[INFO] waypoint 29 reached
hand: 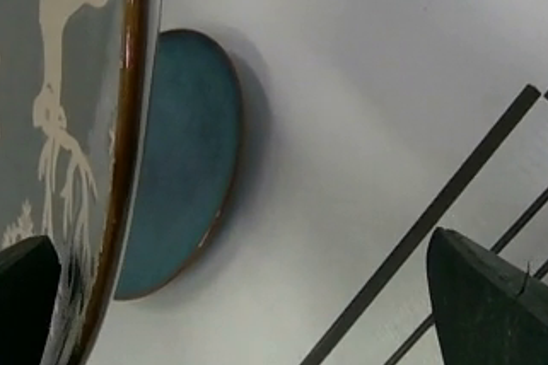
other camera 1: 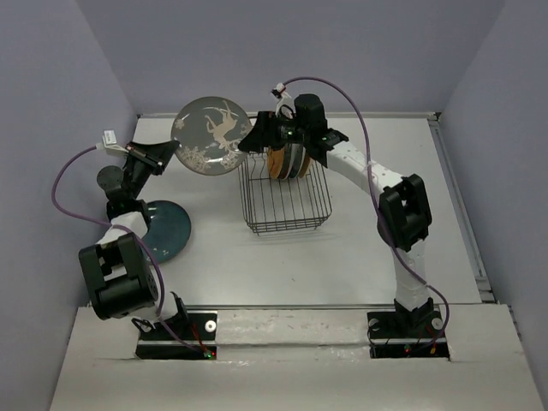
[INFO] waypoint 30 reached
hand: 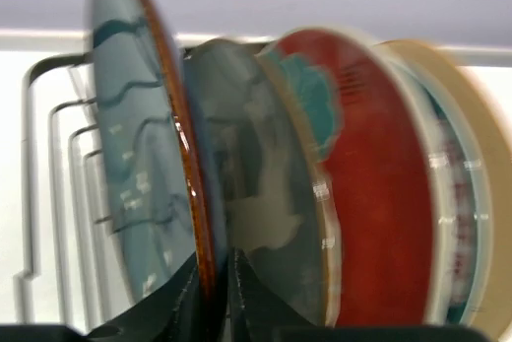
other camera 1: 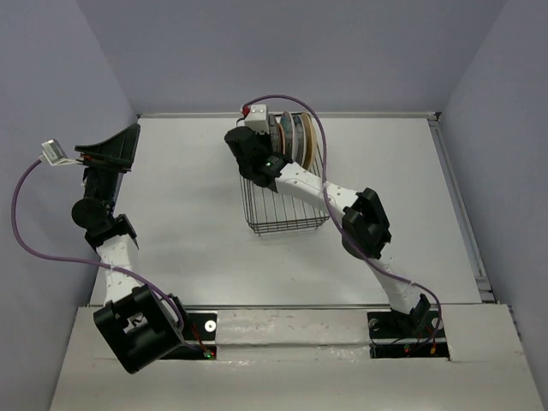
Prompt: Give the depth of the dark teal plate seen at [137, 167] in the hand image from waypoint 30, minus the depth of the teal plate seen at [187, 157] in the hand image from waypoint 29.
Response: -296 mm.

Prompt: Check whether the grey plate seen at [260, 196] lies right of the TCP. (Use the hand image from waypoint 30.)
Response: Yep.

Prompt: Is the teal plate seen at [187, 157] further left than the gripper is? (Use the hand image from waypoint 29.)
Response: Yep.

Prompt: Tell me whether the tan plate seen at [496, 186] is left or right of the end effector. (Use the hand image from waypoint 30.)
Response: Right.

